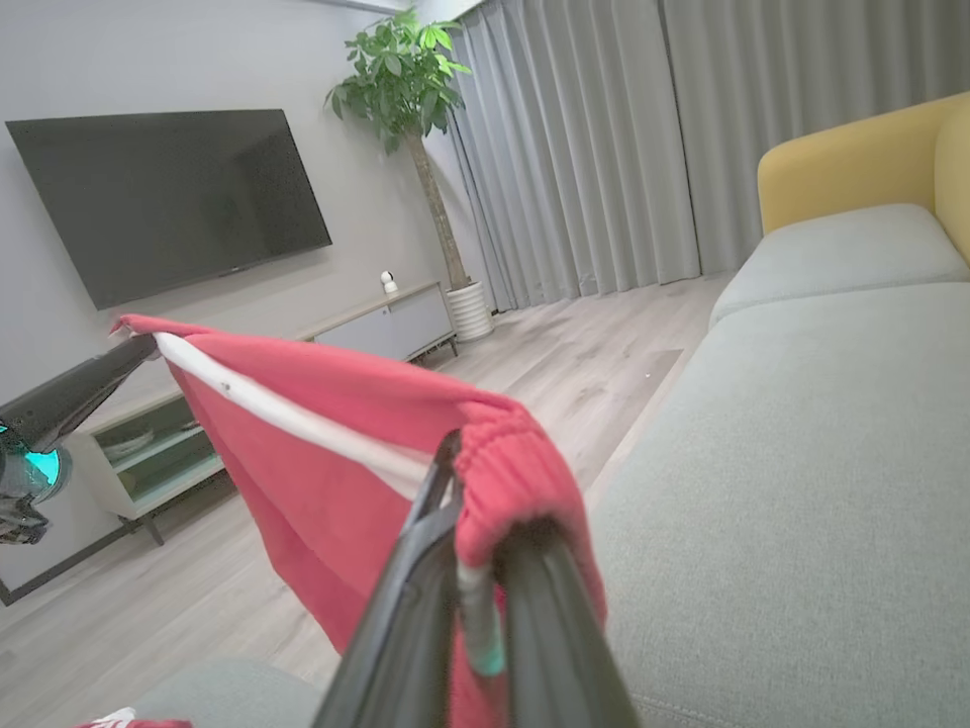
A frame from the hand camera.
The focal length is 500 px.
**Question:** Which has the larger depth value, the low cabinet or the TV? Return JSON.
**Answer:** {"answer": "low cabinet"}

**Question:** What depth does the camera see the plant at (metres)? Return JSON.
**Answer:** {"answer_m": 2.95}

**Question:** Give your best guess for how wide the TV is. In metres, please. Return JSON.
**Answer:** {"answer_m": 0.73}

